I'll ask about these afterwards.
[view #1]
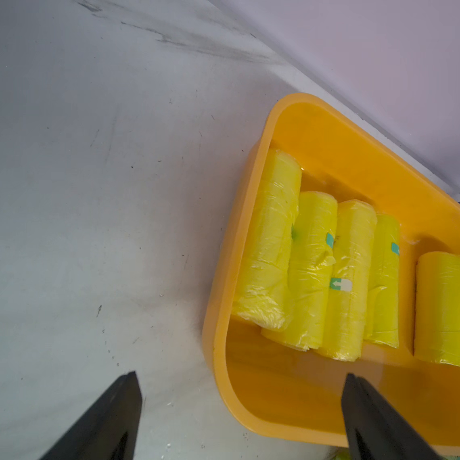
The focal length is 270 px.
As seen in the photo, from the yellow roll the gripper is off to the left.
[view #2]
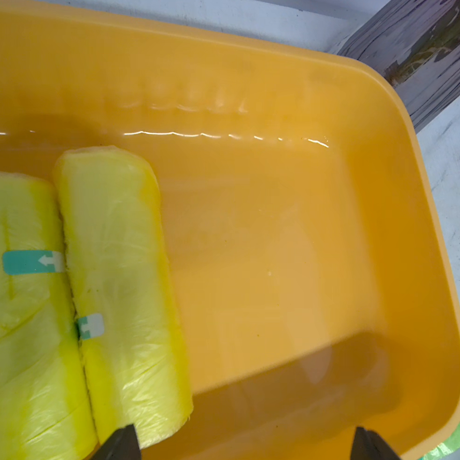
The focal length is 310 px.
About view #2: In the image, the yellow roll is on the left.
